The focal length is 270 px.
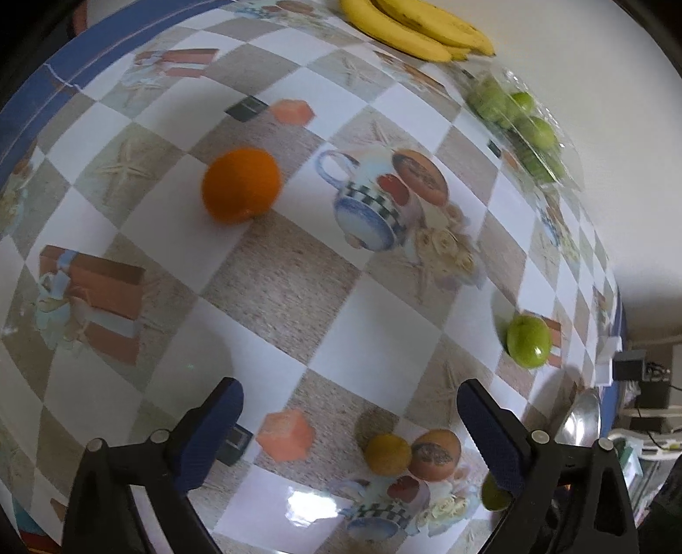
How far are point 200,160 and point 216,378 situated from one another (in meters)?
0.123

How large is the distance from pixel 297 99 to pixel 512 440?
22.4cm

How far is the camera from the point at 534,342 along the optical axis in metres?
0.153

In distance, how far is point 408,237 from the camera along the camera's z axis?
0.167 m

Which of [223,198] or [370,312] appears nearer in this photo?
[223,198]

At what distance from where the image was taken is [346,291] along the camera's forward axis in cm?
14.7

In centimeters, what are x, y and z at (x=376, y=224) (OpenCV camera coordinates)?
(2.2, -3.2, 16.1)

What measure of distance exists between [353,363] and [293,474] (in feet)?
0.235

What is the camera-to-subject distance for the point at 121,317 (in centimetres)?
10.3

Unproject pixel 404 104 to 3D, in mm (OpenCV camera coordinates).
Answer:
(54, -155, 197)

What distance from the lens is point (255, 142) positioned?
14.6 centimetres

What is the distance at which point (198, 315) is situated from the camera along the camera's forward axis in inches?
4.65

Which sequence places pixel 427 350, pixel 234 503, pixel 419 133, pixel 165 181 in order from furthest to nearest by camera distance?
pixel 419 133 > pixel 427 350 > pixel 165 181 > pixel 234 503

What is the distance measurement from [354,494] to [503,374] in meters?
0.146

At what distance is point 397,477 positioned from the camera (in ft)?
0.430

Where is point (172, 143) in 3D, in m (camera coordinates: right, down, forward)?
(-0.105, -0.086, 0.129)

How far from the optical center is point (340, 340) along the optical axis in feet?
0.459

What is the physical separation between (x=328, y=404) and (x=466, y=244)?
147mm

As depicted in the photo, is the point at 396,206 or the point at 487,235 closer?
the point at 396,206

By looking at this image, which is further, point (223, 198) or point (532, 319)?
point (532, 319)

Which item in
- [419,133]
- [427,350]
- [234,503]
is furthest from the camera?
[419,133]

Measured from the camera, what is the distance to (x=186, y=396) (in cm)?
10.7

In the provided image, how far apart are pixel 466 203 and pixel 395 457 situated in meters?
0.189
